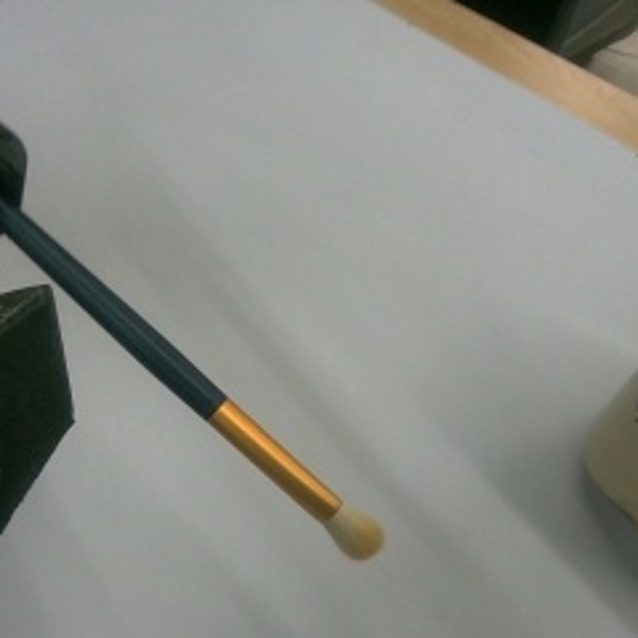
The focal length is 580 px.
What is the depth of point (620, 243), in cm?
30.7
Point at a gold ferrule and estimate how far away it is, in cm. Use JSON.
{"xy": [237, 426], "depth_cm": 12.9}
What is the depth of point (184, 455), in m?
0.220
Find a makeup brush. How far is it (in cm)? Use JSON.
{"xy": [354, 530], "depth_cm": 13.0}
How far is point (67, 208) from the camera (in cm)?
30.3
